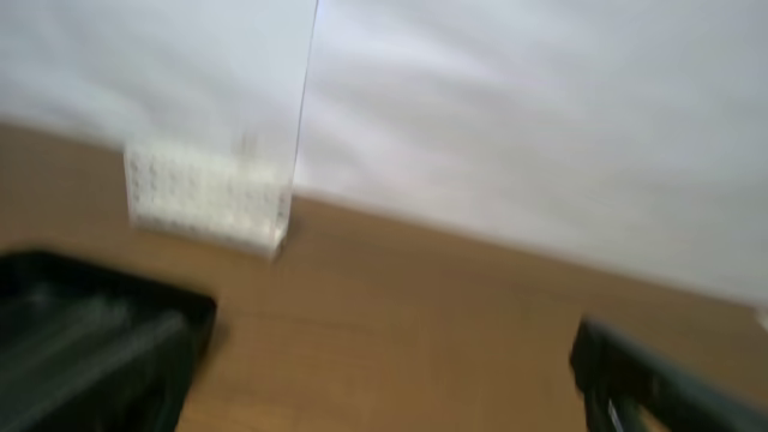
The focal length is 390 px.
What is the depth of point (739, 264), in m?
0.596
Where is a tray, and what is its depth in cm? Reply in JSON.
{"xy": [120, 286], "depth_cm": 33.0}
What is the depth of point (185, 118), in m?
0.603
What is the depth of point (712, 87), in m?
0.499
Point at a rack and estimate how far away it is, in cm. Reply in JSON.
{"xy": [207, 197], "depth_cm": 45.1}
